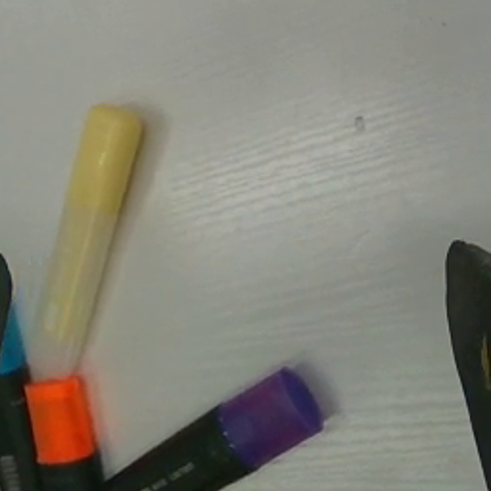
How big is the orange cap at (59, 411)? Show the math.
True span ~ 3.5 cm
Endpoints: (54, 378), (69, 463)
Span in the image = sqrt((69 - 54)**2 + (463 - 378)**2) = 86 px
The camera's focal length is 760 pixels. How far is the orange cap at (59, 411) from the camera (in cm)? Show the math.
Depth = focal length * true span / span in the image = 760 * 3.5 / 86 = 30.9 cm
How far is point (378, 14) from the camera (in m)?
0.27
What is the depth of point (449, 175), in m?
0.26
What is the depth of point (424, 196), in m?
0.26
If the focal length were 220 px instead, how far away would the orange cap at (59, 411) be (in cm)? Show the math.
Depth = focal length * true span / span in the image = 220 * 3.5 / 86 = 9.0 cm
